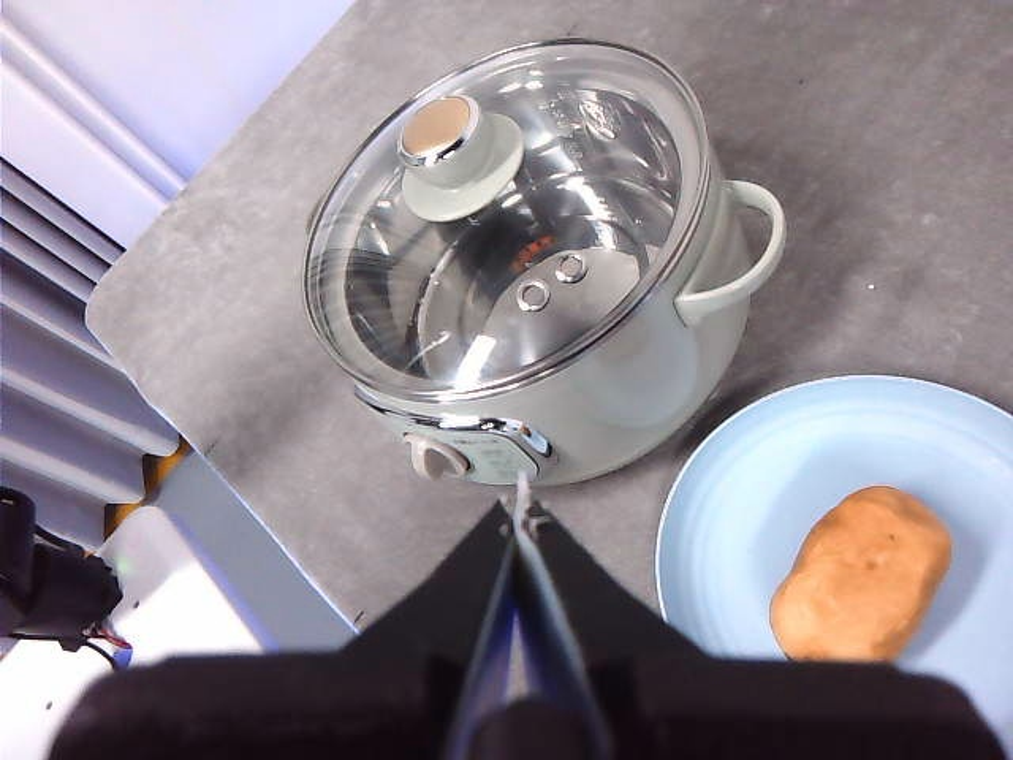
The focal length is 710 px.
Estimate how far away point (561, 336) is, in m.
0.466
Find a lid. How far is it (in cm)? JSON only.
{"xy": [515, 209], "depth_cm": 48.7}
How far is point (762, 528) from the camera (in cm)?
38.0
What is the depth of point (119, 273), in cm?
76.7
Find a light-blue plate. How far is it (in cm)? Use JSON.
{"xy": [817, 442], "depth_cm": 38.6}
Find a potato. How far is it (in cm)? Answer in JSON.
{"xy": [852, 600], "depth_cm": 30.6}
